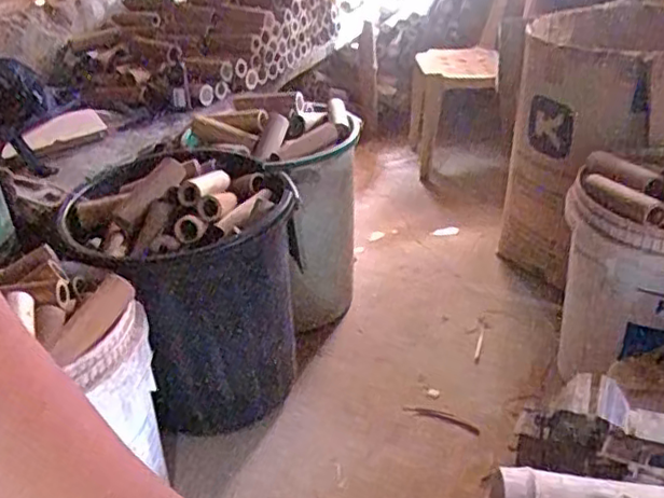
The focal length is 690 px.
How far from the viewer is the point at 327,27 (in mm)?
2152

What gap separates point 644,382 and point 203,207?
942mm

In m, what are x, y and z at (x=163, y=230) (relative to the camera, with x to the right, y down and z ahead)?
(-0.318, -0.036, 1.298)

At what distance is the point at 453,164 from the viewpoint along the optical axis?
2366 mm

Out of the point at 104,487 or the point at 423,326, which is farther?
the point at 423,326

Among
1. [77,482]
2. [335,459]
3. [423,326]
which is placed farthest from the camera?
[423,326]

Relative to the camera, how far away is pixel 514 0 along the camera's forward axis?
209.0 cm

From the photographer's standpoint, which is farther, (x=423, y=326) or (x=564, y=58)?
(x=423, y=326)

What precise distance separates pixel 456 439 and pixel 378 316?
0.484m

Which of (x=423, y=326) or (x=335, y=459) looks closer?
(x=335, y=459)

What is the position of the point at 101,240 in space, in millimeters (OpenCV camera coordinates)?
(-447, -16, 1337)

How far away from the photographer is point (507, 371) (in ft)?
5.338

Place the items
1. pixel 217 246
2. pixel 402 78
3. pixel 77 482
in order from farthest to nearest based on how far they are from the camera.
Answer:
1. pixel 402 78
2. pixel 217 246
3. pixel 77 482

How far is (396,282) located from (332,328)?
0.313m

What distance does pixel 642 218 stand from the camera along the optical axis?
1.253m

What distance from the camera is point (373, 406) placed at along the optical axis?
1602 mm

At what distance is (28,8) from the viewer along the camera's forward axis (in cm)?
201.4

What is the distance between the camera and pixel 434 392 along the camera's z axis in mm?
1614

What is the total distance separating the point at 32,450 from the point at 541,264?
71.26 inches

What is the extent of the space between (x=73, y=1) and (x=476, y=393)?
1.647 metres

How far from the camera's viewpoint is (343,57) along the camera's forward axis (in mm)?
2785

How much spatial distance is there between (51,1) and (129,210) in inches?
42.33

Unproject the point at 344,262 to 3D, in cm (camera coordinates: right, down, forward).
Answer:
(3.2, 3.5, 177.3)
